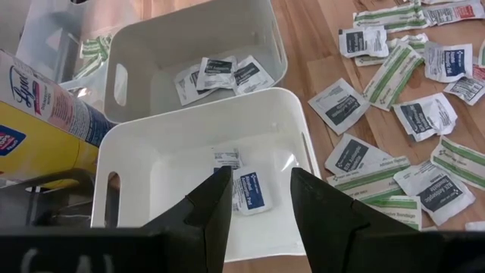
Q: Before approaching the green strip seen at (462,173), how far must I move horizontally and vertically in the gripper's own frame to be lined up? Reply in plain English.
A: It's 0.198 metres right and 0.055 metres down.
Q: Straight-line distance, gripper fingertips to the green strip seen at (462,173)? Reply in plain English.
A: It's 0.234 metres.
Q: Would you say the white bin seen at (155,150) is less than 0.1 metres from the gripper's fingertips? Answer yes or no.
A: No
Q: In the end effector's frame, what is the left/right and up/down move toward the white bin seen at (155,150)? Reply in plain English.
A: You'd move 0.116 metres left and 0.057 metres down.
